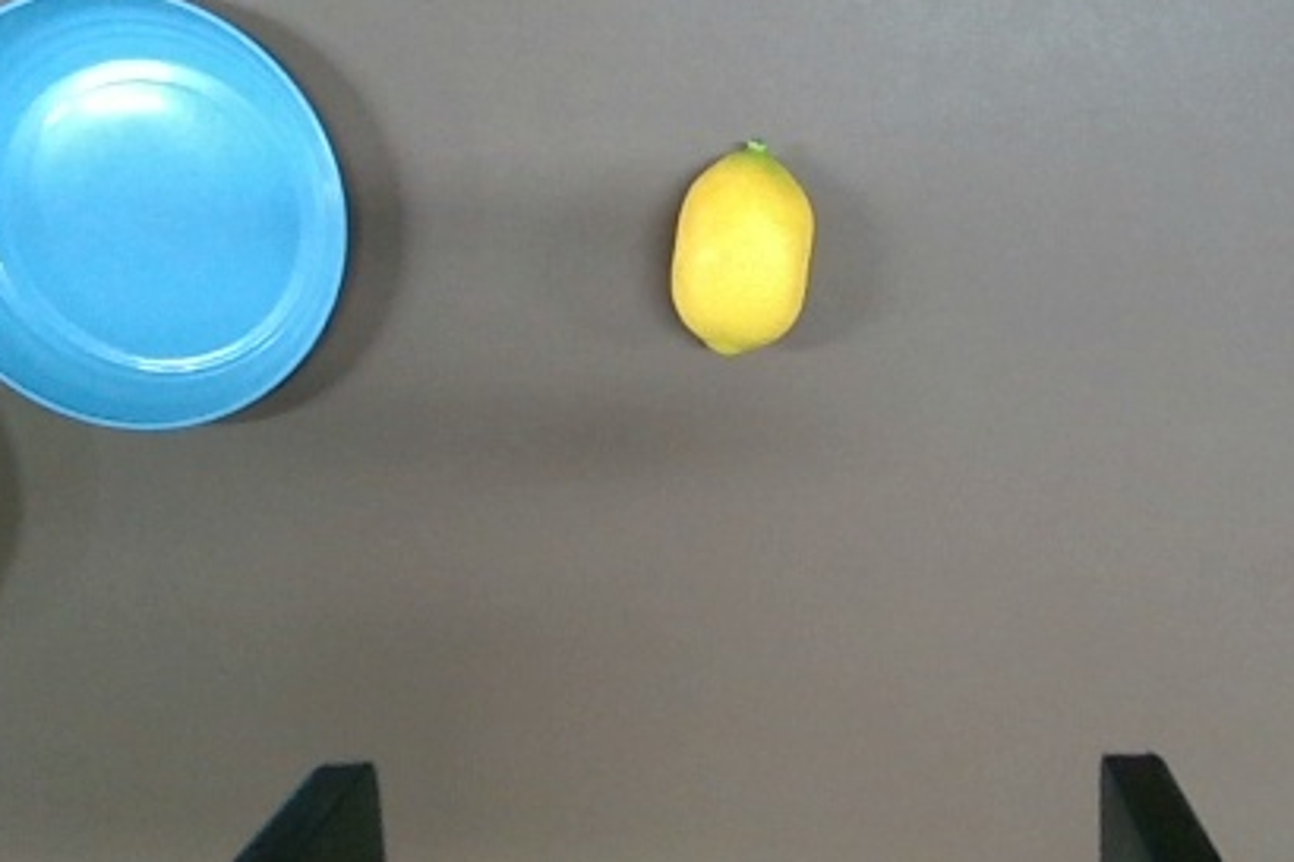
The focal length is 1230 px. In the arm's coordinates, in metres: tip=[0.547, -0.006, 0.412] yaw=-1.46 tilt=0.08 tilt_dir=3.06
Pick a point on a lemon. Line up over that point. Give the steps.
Lemon: pixel (743, 222)
Going straight down, the gripper lands at: (804, 301)
Error right in the image ≈ -0.024 m
Error up in the image ≈ 0.036 m
Image right, in the arm's axes = (cos(yaw), sin(yaw)) = (cos(-1.46), sin(-1.46)) = (0.111, -0.994)
Image up, in the arm's axes = (-sin(yaw), cos(yaw)) = (0.994, 0.111)
Move = error right · image right + error up · image up = -0.024 · (0.111, -0.994) + 0.036 · (0.994, 0.111) = (0.033, 0.028) m
Target = tip + move = (0.547, -0.006) + (0.033, 0.028) = (0.580, 0.022) m
Distance to move = √(0.033² + 0.028²) = 0.043 m
Lined up before the move (within 0.02 m)? 0.043 ≥ 0.02, so no
